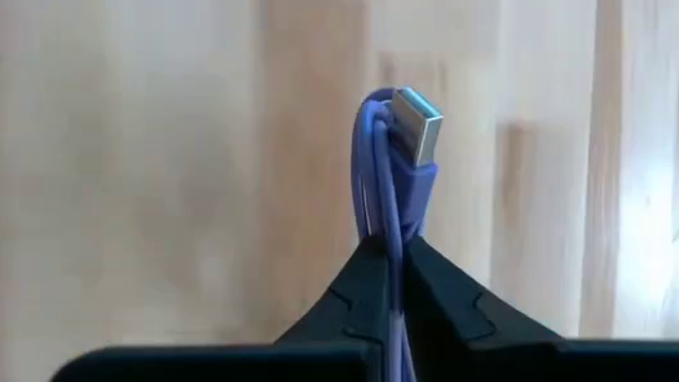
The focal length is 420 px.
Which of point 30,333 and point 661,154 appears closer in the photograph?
point 30,333

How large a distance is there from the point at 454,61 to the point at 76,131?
0.443 feet

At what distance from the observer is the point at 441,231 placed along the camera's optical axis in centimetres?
16.5

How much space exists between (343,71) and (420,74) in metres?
0.030

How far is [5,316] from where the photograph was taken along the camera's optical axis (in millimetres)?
139

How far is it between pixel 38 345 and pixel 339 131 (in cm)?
12.3

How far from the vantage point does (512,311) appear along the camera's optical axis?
0.066 meters

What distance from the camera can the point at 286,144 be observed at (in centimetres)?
15.1

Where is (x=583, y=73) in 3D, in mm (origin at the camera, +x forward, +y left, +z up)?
(171, -103, 50)

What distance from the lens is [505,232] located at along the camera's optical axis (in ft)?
0.560

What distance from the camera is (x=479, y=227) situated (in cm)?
16.8

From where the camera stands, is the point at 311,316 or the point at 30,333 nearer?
the point at 311,316

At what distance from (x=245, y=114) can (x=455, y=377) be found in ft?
0.373

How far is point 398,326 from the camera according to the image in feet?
0.309

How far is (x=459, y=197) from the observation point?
0.166 meters

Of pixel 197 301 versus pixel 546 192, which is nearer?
pixel 197 301

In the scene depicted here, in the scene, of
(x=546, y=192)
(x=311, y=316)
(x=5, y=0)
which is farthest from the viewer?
(x=546, y=192)

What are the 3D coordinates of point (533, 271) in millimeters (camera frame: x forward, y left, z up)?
(175, -82, -34)

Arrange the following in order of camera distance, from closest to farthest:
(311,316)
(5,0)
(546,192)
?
(311,316) → (5,0) → (546,192)

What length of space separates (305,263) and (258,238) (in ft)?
0.065

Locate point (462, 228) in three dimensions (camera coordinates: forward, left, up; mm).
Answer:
(167, -49, -15)

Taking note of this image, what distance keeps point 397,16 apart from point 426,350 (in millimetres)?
122

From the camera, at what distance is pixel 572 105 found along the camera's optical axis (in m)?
0.172
